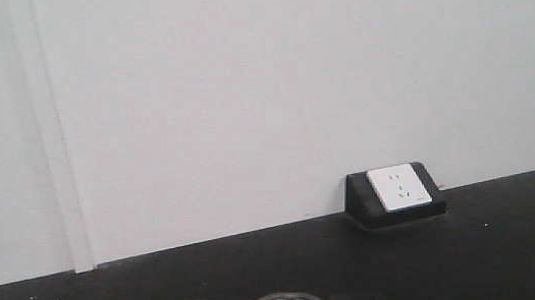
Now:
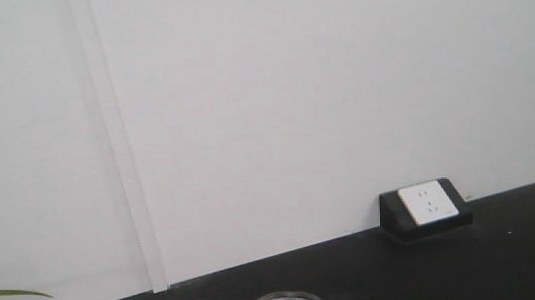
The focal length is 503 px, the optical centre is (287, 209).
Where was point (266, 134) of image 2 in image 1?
[220, 95]
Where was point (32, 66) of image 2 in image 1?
out of view
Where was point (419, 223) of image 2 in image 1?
[388, 209]
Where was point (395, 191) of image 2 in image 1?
[364, 173]
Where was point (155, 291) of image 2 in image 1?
[77, 271]
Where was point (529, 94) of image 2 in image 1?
[513, 76]
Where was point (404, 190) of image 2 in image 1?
[373, 172]
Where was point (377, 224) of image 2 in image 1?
[342, 208]
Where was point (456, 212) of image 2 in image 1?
[429, 199]
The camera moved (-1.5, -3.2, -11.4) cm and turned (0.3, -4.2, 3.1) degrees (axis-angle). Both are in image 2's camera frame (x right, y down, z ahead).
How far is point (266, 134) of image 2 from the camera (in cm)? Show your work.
In image 1: (220, 95)
Lens distortion: small
With the camera's turn undone = (220, 95) rotated by (-0.3, 4.2, -3.1) degrees = (251, 101)
Parallax in y = 101 - 134 = -33 px
Pixels from centre = 101 - 209 = -108 px
Depth = (focal length · move down - pixels from centre · move ahead) / parallax = (503 · (-3.2) - (-108) · (-11.4)) / (-33) = (-1609.6 - 1231.2) / (-33) = -2840.8 / (-33) = 86.1 cm
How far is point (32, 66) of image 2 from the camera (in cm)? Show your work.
In image 1: out of view, so can't triangulate
Estimated depth ≈ 70.4 cm
